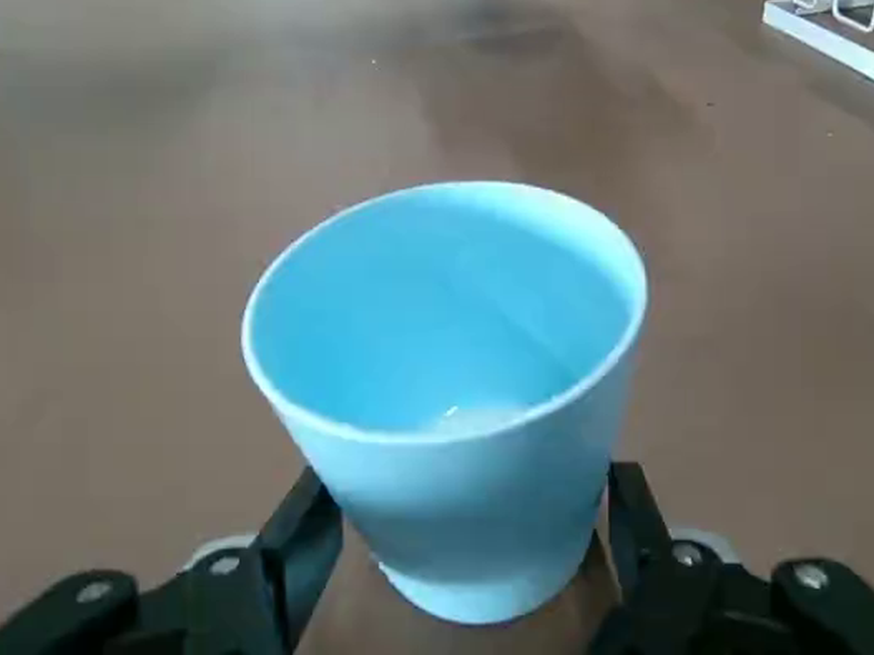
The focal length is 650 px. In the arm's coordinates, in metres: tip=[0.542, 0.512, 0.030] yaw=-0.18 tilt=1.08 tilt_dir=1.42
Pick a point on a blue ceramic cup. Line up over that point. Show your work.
Blue ceramic cup: at (439, 339)
Spot straight below the gripper: (488, 542)
Error right in the image ≈ -0.009 m
Error up in the image ≈ 0.025 m
Image right, in the arm's axes = (cos(yaw), sin(yaw)) = (cos(-0.18), sin(-0.18)) = (0.984, -0.179)
Image up, in the arm's axes = (-sin(yaw), cos(yaw)) = (0.179, 0.984)
Move = error right × image right + error up × image up = -0.009 × (0.984, -0.179) + 0.025 × (0.179, 0.984) = (-0.004, 0.026) m
Goal = tip + move = (0.542, 0.512) + (-0.004, 0.026) = (0.538, 0.538) m
Length of the move = √((-0.004)² + 0.026²) = 0.026 m
Lined up already (within 0.02 m)? 0.026 ≥ 0.02, so no
